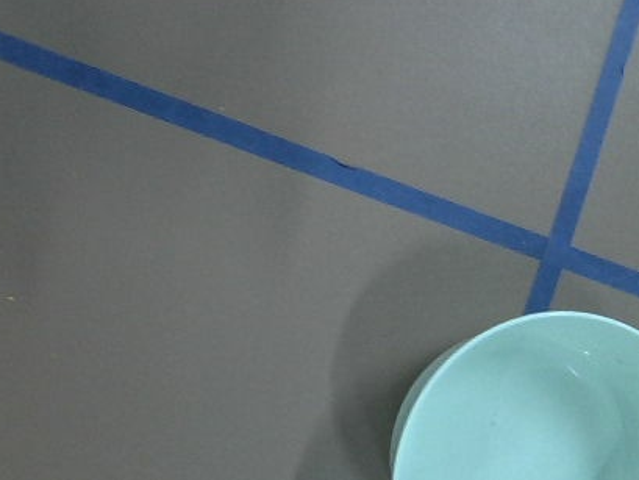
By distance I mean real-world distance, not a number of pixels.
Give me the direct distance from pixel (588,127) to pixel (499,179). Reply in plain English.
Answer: Somewhere around 0.041 m.
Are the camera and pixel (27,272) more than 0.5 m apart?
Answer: no
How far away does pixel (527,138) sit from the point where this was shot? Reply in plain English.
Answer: About 0.282 m.
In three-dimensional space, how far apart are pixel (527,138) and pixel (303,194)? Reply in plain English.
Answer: It's about 0.090 m.
